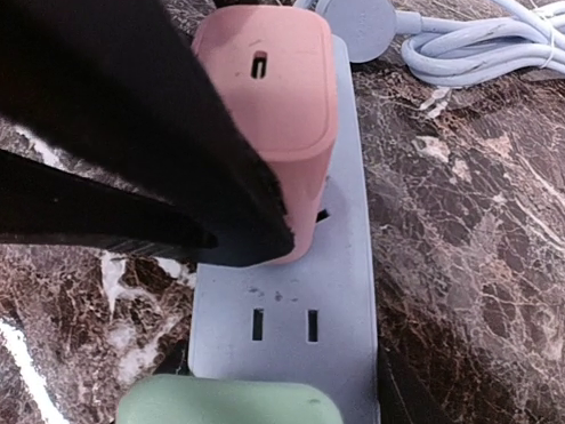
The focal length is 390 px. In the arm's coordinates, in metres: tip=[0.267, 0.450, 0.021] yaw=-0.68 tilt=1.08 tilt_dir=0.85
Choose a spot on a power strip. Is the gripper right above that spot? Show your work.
Power strip: pixel (296, 321)
Going straight down, the gripper lands at: (283, 358)
Offset right in the picture: about 0.002 m
Offset up in the picture: about 0.007 m
Picture right, in the arm's axes = (cos(yaw), sin(yaw)) = (cos(-0.68), sin(-0.68)) = (0.778, -0.629)
Picture up, in the arm's axes = (-sin(yaw), cos(yaw)) = (0.629, 0.778)
Move = offset right * picture right + offset up * picture up = 0.002 * (0.778, -0.629) + 0.007 * (0.629, 0.778) = (0.006, 0.004) m
Goal = tip + move = (0.267, 0.450) + (0.006, 0.004) = (0.273, 0.454) m
Length of the move = sqrt(0.006^2 + 0.004^2) = 0.007 m
Lined up (within 0.02 m)? 0.007 < 0.02, so yes
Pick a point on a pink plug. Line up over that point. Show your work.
Pink plug: pixel (267, 61)
Going straight down, the gripper lands at: (283, 358)
Offset right in the picture: about -0.007 m
Offset up in the picture: about 0.042 m
Picture right, in the arm's axes = (cos(yaw), sin(yaw)) = (cos(-0.68), sin(-0.68)) = (0.778, -0.629)
Picture up, in the arm's axes = (-sin(yaw), cos(yaw)) = (0.629, 0.778)
Move = offset right * picture right + offset up * picture up = -0.007 * (0.778, -0.629) + 0.042 * (0.629, 0.778) = (0.021, 0.037) m
Goal = tip + move = (0.267, 0.450) + (0.021, 0.037) = (0.288, 0.487) m
Length of the move = sqrt(0.021^2 + 0.037^2) = 0.043 m
Lined up before the move (within 0.02 m)? 0.043 >= 0.02, so no
